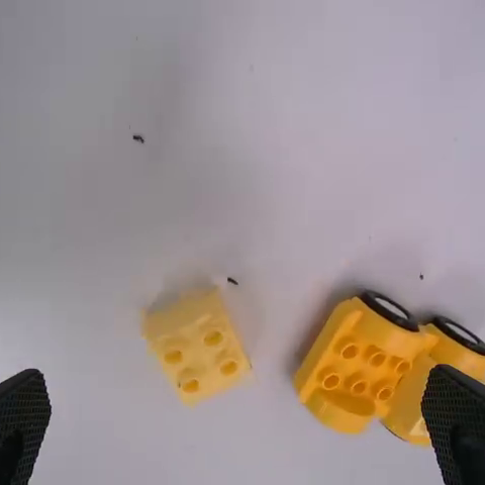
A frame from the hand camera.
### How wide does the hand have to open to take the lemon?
I can't see the lemon here.

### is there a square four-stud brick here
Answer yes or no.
Yes.

